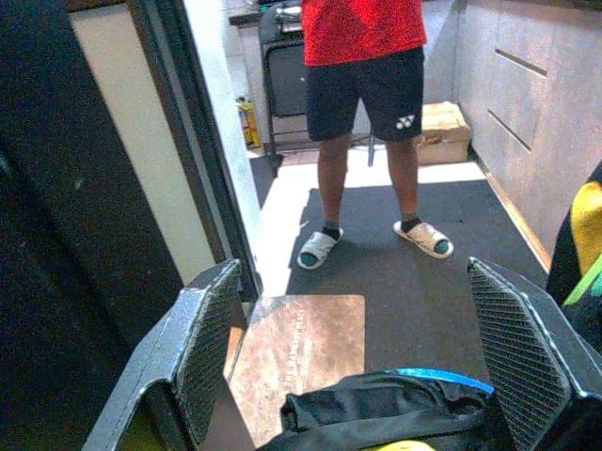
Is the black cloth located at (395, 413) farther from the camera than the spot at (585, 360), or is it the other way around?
black cloth located at (395, 413)

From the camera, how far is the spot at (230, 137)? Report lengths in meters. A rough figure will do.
1.16

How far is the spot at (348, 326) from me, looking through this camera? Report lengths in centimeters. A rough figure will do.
118

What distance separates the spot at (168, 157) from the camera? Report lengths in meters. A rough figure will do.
0.94

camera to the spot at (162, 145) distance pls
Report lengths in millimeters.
930

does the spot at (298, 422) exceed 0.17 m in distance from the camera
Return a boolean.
true

